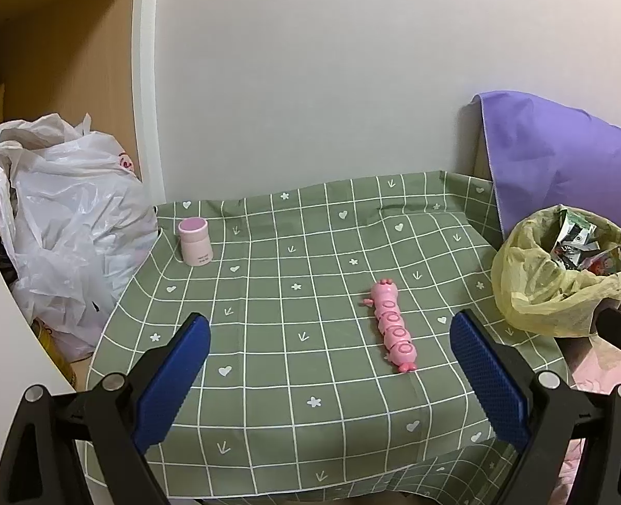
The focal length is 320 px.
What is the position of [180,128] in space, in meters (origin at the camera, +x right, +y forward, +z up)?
(-0.222, 0.476, 0.204)

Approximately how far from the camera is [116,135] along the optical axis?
1.322 ft

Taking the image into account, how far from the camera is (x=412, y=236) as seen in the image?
525 millimetres

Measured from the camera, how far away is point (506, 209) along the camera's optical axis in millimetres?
497

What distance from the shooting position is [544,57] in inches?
17.63

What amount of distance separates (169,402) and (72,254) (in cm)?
27.0

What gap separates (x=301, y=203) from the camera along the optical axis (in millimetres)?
550

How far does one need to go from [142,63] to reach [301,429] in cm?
52.9

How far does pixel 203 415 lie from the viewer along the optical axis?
0.279 m

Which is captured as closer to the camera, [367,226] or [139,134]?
[139,134]

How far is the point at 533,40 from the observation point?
0.428 meters

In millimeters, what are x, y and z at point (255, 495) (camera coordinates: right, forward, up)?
(-62, 263, -259)

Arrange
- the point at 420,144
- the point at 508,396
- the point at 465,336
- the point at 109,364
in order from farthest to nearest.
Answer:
the point at 420,144
the point at 109,364
the point at 465,336
the point at 508,396

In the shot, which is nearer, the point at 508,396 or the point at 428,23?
the point at 508,396

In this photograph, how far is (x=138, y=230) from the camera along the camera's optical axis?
0.389 meters

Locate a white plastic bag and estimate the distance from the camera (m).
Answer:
(68,233), 0.266 m

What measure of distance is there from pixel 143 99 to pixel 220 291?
32.3cm

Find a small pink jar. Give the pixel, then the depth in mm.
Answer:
(195, 242), 474 mm

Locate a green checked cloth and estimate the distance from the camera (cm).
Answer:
[280,398], 30.7 cm

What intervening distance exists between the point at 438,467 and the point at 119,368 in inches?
20.53
